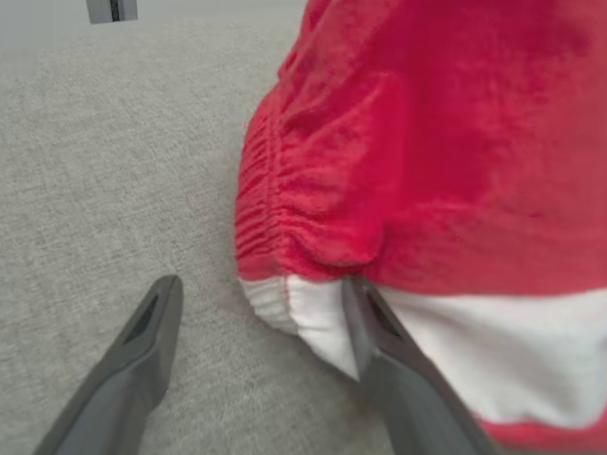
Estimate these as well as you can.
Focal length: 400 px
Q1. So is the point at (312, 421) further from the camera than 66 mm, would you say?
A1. Yes

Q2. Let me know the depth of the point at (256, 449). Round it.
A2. Roughly 9 cm

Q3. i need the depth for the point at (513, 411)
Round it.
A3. Roughly 9 cm

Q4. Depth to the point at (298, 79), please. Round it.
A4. Roughly 11 cm

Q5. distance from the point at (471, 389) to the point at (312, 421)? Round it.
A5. Roughly 4 cm

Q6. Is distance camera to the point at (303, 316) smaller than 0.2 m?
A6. Yes

